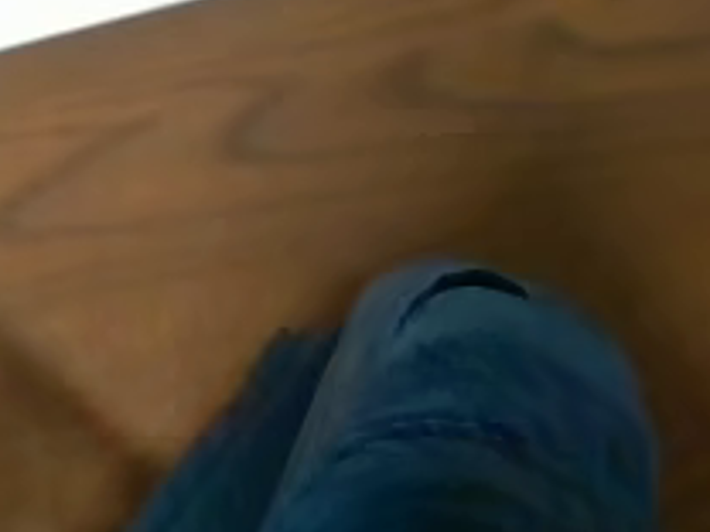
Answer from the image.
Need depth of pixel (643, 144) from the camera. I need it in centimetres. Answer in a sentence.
The z-distance from the camera to pixel (643, 144) is 55.1 centimetres.

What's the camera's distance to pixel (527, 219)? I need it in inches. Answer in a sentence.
In camera coordinates, pixel (527, 219) has a depth of 21.5 inches.

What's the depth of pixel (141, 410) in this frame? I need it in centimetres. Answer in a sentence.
The camera is separated from pixel (141, 410) by 53.6 centimetres.

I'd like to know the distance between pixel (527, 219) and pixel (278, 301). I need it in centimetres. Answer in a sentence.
The distance of pixel (527, 219) from pixel (278, 301) is about 12.7 centimetres.

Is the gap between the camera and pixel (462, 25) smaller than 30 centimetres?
No

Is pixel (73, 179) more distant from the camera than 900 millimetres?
No

